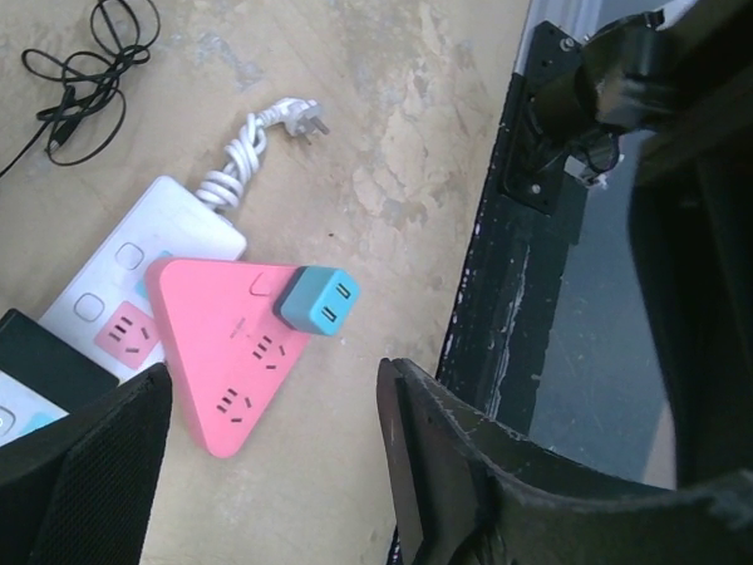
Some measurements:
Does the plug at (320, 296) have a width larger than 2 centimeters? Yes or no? Yes
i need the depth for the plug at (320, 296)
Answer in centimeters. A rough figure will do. 33 centimeters
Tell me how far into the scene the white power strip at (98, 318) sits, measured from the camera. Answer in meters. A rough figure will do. 0.34 meters
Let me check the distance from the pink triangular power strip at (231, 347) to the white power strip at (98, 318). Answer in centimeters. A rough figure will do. 9 centimeters
